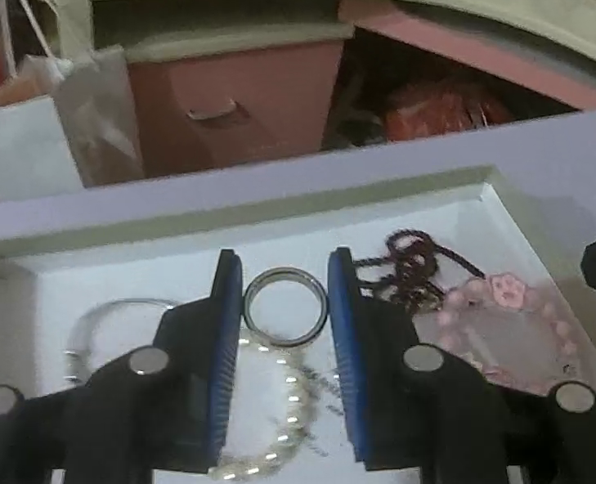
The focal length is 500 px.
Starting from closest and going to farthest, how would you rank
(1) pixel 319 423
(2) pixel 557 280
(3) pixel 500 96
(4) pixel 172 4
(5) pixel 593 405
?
(5) pixel 593 405 → (1) pixel 319 423 → (2) pixel 557 280 → (4) pixel 172 4 → (3) pixel 500 96

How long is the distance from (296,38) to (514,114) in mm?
512

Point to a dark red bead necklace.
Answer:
(411, 272)

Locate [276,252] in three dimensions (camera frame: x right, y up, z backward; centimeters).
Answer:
(-1.1, -0.5, -26.2)

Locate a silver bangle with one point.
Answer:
(117, 321)

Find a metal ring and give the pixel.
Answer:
[286, 305]

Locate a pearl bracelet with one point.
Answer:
(280,436)

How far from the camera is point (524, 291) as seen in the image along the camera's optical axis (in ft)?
0.84

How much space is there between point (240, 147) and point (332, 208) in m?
0.49

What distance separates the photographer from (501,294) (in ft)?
0.83

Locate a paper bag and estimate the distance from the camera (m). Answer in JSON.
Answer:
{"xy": [51, 125], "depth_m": 0.436}

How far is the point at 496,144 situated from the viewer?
13.82 inches

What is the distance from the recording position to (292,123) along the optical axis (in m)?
0.74

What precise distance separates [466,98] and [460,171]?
26.94 inches

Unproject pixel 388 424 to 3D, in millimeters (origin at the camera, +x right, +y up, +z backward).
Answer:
(14, -29, -73)

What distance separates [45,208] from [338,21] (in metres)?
0.50

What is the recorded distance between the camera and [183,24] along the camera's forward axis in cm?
55.8

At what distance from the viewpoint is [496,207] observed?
11.67 inches

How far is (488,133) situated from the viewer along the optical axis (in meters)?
0.36

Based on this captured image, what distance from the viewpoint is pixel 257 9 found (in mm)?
601

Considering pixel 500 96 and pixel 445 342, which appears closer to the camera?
pixel 445 342

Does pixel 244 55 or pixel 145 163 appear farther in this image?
pixel 145 163

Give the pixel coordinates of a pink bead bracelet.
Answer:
(509, 329)
